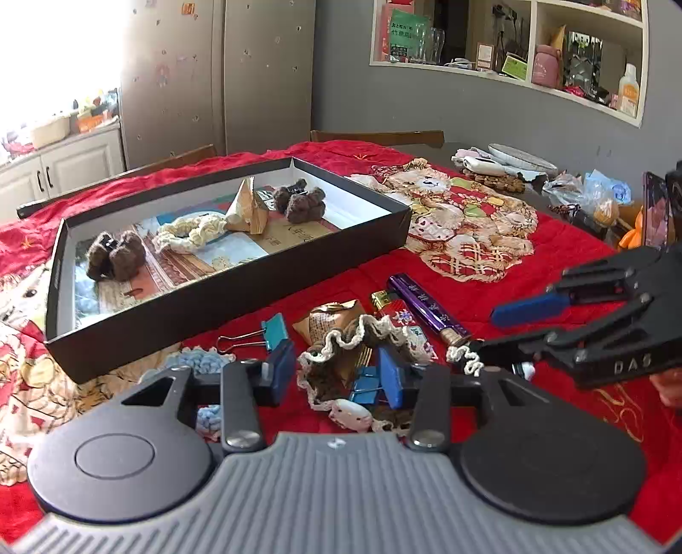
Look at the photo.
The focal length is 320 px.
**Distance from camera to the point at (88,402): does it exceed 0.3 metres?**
Nope.

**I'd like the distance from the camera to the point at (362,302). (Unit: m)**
Roughly 0.244 metres.

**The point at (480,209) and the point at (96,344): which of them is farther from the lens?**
The point at (480,209).

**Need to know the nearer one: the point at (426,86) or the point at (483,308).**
The point at (483,308).

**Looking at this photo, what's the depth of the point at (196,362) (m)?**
Roughly 0.170 metres.

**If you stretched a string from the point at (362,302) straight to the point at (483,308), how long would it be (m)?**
Roughly 0.101 metres.

